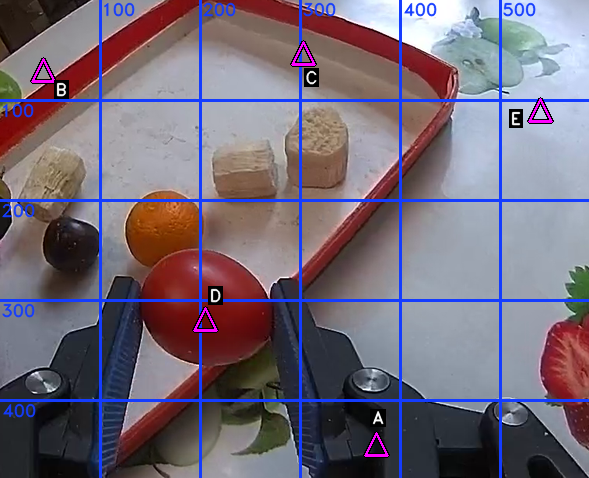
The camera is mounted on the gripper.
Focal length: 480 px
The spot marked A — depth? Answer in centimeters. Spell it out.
seven centimetres
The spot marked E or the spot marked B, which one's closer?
the spot marked E
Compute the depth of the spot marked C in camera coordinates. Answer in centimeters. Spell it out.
twenty-eight centimetres
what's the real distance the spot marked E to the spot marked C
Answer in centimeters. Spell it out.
fifteen centimetres
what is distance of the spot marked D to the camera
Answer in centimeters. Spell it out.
eleven centimetres
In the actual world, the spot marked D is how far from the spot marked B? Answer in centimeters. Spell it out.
twenty-nine centimetres
